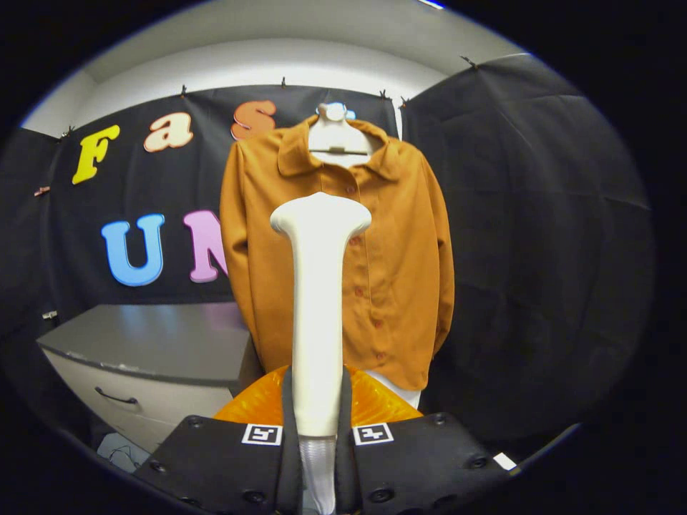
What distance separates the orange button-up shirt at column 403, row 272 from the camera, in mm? Approx. 438 mm.
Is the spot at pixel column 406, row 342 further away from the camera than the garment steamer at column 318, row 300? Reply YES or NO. YES.
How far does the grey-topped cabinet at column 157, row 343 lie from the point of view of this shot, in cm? Approx. 27.8 cm.
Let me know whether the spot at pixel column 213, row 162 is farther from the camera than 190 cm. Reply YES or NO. NO.
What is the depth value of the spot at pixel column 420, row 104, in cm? Approx. 94.6 cm.
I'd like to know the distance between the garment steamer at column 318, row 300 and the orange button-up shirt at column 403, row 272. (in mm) Approx. 336 mm.
